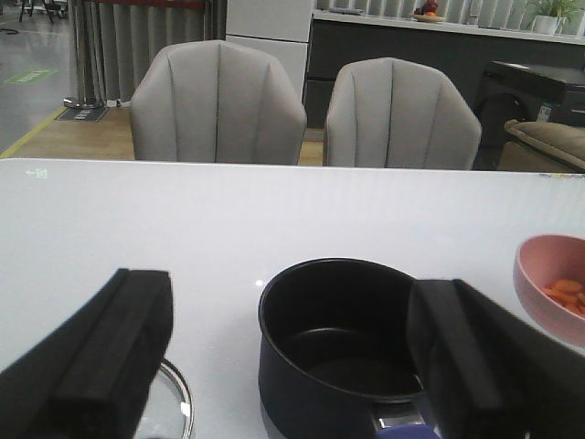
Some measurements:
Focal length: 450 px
> Where along the depth axis is point (363, 341), counting from the camera, in centimetres? Digits only.
45.7
> So how far is point (363, 341) from point (436, 75), in centimetres? Digits only.
112.8
> Determine the distance from point (276, 259) to point (165, 250). Answer in centimetres. Digits only.
14.6
> Give the depth of point (499, 379) relative to the camera. Answer in centimetres. Digits only.
7.8
